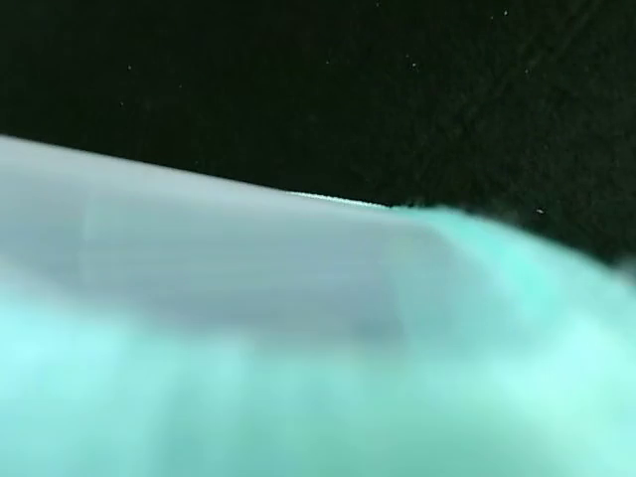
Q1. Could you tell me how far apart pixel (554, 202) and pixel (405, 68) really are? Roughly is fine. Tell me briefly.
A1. I get 8 centimetres.

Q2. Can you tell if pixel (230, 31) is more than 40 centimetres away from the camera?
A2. no

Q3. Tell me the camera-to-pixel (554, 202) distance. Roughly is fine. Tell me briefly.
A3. Roughly 19 centimetres.

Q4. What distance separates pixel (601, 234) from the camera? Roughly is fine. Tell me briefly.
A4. It's roughly 19 centimetres from the lens.

